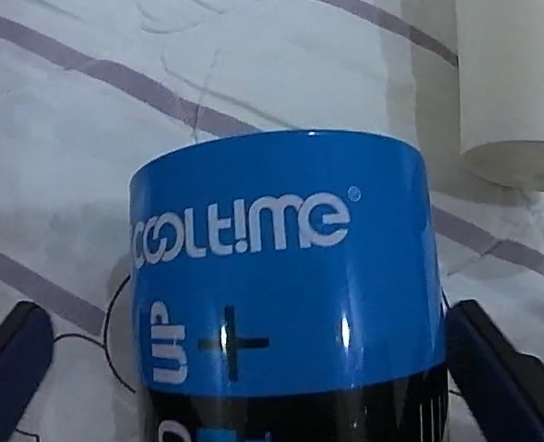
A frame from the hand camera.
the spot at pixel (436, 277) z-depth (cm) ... 9
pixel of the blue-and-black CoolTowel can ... (288, 359)
